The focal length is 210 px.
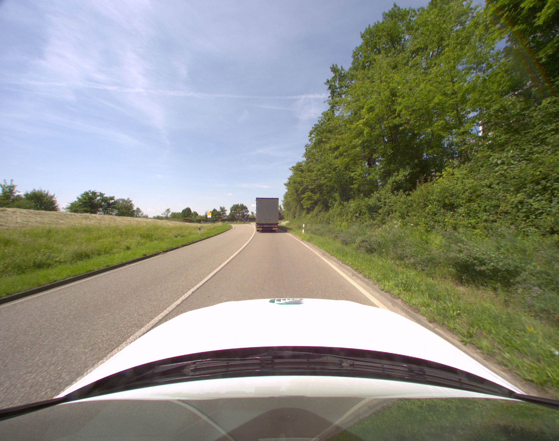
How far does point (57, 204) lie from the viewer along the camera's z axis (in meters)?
40.8

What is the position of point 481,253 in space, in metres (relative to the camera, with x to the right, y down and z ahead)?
(3.82, 0.65, 4.03)

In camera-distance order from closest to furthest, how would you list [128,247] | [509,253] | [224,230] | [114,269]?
[509,253]
[114,269]
[128,247]
[224,230]

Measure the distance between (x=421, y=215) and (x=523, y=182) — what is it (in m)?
3.21

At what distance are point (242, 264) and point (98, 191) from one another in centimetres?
7605

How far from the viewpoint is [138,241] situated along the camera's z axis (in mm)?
12252

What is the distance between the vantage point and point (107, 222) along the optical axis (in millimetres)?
15682

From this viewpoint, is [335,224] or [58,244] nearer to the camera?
[58,244]

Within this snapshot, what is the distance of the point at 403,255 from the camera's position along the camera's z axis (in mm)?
6488

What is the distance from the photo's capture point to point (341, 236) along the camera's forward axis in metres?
13.1

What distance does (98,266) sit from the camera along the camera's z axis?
6.78 metres

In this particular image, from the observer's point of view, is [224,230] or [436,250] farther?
[224,230]

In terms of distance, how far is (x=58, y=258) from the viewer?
25.2ft

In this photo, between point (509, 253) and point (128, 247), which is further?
point (128, 247)

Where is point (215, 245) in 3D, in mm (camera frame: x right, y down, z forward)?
(-4076, 1590, 12655)

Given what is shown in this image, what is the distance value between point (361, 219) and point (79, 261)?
559 inches

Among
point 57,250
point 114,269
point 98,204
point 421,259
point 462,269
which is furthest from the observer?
point 98,204

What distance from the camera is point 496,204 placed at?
18.6ft

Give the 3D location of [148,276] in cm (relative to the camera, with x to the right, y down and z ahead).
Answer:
(-385, 160, 594)

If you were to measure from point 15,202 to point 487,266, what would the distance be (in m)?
56.3

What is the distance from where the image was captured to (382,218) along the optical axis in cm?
1118

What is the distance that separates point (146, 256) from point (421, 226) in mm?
10864

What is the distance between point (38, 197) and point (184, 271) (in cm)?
5182
